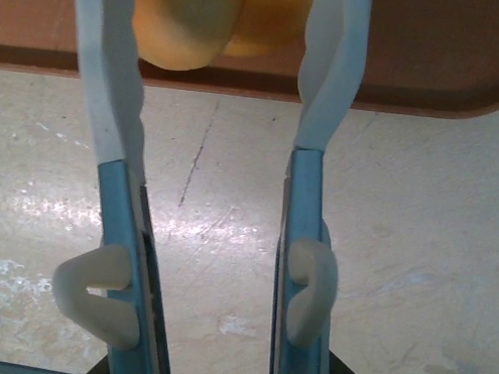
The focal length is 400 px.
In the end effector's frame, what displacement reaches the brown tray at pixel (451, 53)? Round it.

9 cm right, 6 cm up and 10 cm forward.

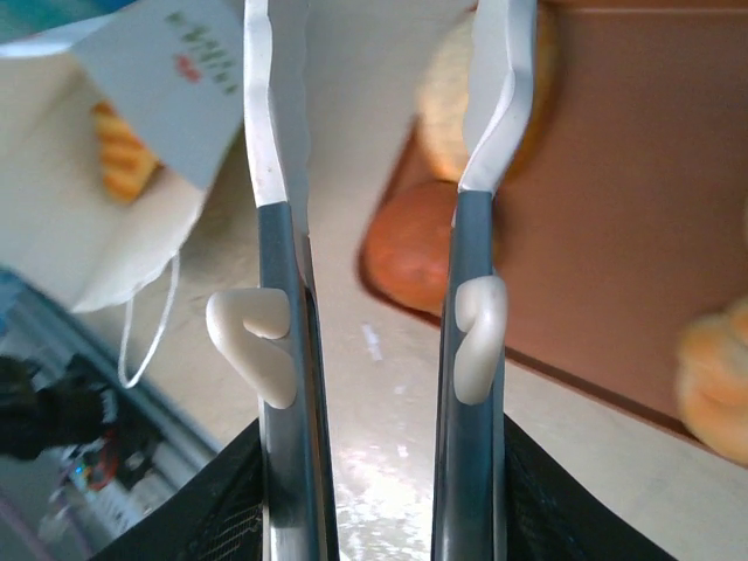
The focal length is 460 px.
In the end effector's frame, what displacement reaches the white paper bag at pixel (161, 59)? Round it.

16 cm left, 6 cm up and 31 cm forward.

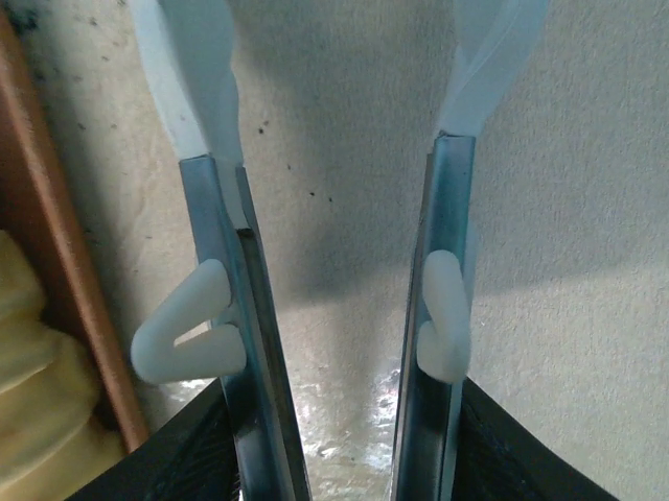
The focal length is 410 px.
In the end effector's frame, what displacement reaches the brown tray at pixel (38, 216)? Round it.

7 cm left, 3 cm up and 2 cm forward.

